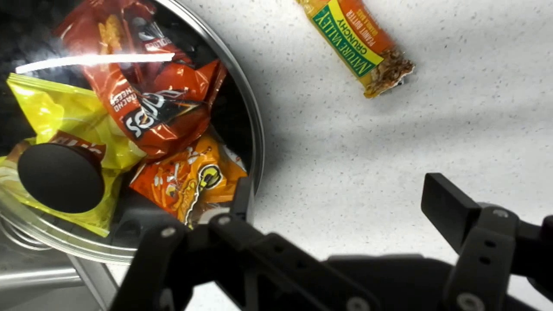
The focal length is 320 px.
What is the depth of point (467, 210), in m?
0.13
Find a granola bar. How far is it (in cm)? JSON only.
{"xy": [354, 42], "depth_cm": 26.0}
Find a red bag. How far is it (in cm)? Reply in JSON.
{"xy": [181, 125], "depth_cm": 26.5}
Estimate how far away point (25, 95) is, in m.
0.26
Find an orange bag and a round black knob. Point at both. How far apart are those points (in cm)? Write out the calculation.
Orange bag: pixel (173, 181), depth: about 28.6 cm
Round black knob: pixel (60, 178), depth: about 22.8 cm
Gap across the image: about 6.2 cm
Depth gap = 28.6 - 22.8 = 5.8 cm
Total distance = sqrt(gap across the image^2 + depth gap^2) = sqrt(6.2^2 + 5.8^2) = 8.5 cm
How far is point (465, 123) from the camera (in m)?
0.31
